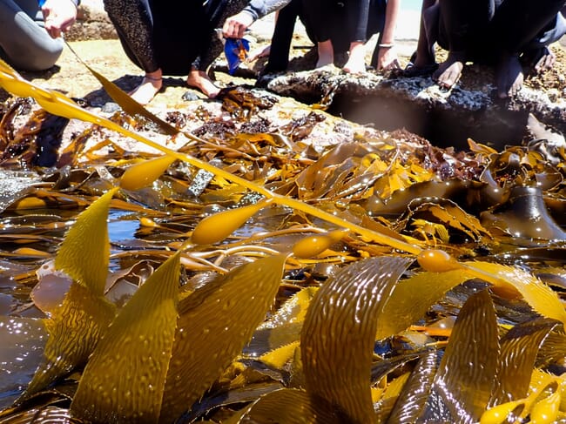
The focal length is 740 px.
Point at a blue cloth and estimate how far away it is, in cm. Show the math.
Position in the image: (235, 52)
Edge pixels: (230, 74), (239, 38)
Apparent size = √((239 − 230)² + (74 − 38)²) = 37 px
Physical size ≈ 17.0 cm
Depth = focal length × physical size ÷ apparent size = 740 × 17.0 ÷ 37 = 340.0 cm
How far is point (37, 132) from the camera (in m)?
2.529
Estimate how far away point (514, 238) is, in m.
1.866
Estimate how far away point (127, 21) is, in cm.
326.9
